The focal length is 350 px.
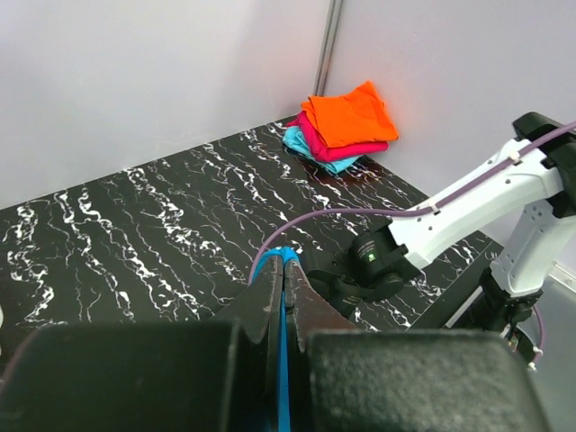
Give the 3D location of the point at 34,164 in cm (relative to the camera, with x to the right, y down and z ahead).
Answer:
(-51.8, -11.2, 70.6)

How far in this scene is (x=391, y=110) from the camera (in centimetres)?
99.5

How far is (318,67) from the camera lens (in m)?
1.103

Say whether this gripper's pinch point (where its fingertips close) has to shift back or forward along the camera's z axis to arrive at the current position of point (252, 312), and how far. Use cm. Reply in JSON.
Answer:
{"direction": "back", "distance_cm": 5.7}

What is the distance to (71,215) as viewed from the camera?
730 millimetres

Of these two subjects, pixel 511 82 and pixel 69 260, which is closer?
pixel 69 260

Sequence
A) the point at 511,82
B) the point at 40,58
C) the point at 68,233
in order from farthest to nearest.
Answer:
the point at 511,82 > the point at 68,233 > the point at 40,58

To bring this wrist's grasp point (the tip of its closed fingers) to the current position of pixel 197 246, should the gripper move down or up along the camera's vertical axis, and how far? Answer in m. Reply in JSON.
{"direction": "down", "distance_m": 0.036}

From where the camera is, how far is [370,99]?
3.319 feet

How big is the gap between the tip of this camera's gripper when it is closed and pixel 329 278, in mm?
308

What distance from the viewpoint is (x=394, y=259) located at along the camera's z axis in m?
0.422

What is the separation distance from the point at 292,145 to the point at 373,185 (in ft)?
0.836

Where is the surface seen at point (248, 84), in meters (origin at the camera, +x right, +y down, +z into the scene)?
(-0.111, -0.371, 0.960)

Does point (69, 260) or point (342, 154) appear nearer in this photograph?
point (69, 260)

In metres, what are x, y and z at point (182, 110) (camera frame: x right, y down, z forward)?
(-0.265, -0.270, 0.865)

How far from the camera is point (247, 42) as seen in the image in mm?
874

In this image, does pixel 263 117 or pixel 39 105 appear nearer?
pixel 39 105

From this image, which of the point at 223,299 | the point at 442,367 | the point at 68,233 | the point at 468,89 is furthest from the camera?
the point at 468,89

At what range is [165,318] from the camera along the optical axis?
23.57 inches

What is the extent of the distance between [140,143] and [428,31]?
74.4 cm

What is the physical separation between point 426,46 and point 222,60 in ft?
1.642

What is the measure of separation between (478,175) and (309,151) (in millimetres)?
632

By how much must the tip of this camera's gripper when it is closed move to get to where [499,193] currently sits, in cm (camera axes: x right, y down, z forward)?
(23.0, -4.7, 23.0)

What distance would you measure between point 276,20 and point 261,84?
0.168 m

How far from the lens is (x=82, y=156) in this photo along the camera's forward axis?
762 millimetres

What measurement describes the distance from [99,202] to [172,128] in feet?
0.836

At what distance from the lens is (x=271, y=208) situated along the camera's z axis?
83.1 centimetres
